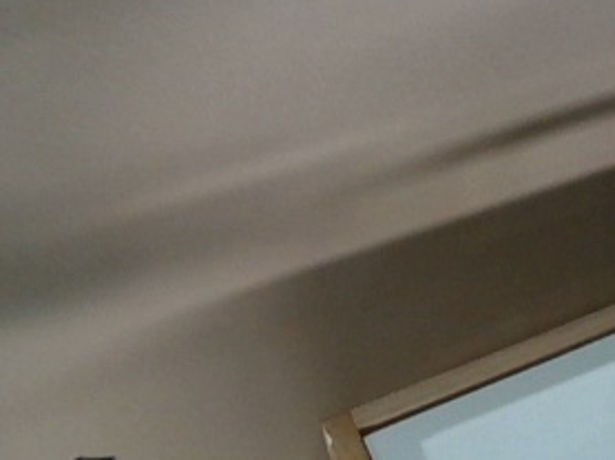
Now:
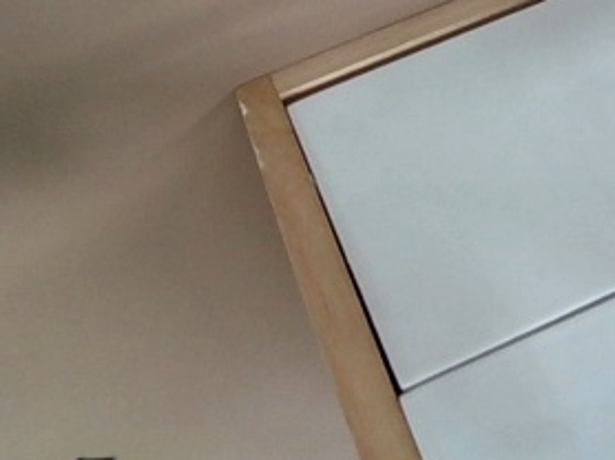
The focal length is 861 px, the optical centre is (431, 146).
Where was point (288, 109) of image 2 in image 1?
[365, 440]
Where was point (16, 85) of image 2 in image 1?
[168, 418]
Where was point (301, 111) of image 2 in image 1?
[376, 441]
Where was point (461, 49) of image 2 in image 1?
[496, 394]
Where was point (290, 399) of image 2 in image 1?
out of view
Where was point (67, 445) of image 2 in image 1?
out of view
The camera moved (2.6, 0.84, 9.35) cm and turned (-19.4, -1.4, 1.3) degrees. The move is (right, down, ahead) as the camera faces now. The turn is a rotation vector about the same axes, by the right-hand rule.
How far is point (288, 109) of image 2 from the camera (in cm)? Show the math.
In image 1: (365, 440)
Lens distortion: small
Corrected for the turn = (365, 440) rotated by (19.4, 1.4, -1.3) degrees = (392, 139)
Disparity in x = 392 − 288 = 104 px
Pixels from centre = 392 − 431 = -39 px
Depth = (focal length × move right − pixels from centre × move ahead) / disparity = (861 × 2.6 − (-39) × 9.35) / 104 = (2238.6 − (-364.65)) / 104 = 2603.25 / 104 = 25.0 cm
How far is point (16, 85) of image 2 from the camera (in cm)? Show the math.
In image 1: (168, 418)
Lens distortion: small
Corrected for the turn = (168, 418) rotated by (19.4, 1.4, -1.3) degrees = (205, 122)
Disparity in x = 205 − 16 = 189 px
Pixels from centre = 205 − 431 = -226 px
Depth = (focal length × move right − pixels from centre × move ahead) / disparity = (861 × 2.6 − (-226) × 9.35) / 189 = (2238.6 − (-2113.1)) / 189 = 4351.7 / 189 = 23.0 cm
